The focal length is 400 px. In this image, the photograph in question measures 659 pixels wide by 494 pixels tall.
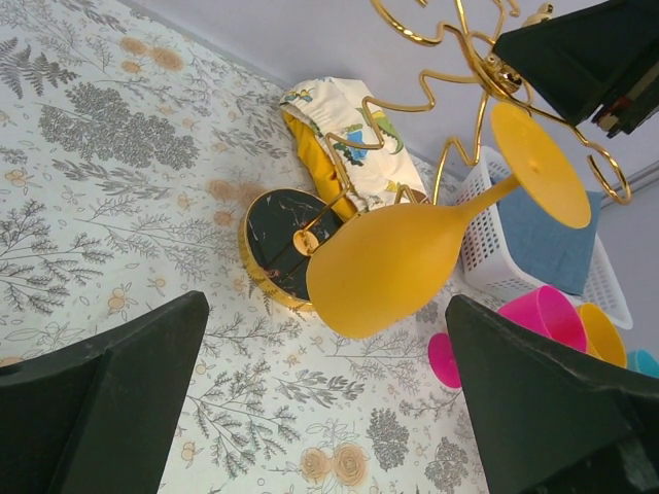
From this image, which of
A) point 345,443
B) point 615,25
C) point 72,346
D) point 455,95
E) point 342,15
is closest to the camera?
point 72,346

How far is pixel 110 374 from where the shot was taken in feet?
0.28

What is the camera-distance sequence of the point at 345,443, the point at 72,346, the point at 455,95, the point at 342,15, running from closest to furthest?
the point at 72,346 → the point at 345,443 → the point at 342,15 → the point at 455,95

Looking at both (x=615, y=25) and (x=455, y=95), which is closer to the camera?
(x=615, y=25)

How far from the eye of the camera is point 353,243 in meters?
0.26

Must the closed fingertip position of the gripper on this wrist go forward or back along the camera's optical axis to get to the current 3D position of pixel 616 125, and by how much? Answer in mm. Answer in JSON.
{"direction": "forward", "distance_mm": 69}

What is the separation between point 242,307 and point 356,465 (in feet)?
0.65

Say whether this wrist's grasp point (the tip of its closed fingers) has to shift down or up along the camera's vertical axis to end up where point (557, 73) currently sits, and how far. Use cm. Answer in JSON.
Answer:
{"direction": "up", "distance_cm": 12.6}

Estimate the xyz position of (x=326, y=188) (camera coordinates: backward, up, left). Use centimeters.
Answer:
(-52.3, 8.3, 0.6)

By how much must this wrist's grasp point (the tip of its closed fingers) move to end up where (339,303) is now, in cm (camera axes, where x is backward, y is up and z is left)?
(-12.2, -1.6, -0.9)

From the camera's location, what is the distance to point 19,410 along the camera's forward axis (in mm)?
62

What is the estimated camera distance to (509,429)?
9.9cm

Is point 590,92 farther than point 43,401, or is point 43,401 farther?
point 590,92

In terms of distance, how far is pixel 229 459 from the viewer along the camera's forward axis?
33.7cm

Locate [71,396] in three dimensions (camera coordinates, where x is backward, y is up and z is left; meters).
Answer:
(-0.074, -0.027, 0.049)

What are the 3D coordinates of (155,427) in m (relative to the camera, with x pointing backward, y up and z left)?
(-0.109, -0.048, 0.048)

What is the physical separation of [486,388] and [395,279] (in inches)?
5.23

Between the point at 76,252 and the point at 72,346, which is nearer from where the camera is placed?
the point at 72,346

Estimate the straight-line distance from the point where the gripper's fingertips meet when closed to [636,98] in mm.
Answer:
199

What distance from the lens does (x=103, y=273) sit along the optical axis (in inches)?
13.80

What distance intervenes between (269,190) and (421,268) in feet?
1.01

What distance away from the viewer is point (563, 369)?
80 millimetres

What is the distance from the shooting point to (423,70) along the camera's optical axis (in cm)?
63.7

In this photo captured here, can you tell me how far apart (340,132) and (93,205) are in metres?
0.32

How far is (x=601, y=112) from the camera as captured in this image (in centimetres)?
22.6

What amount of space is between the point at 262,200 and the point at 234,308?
0.13m

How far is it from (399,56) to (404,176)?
188 millimetres
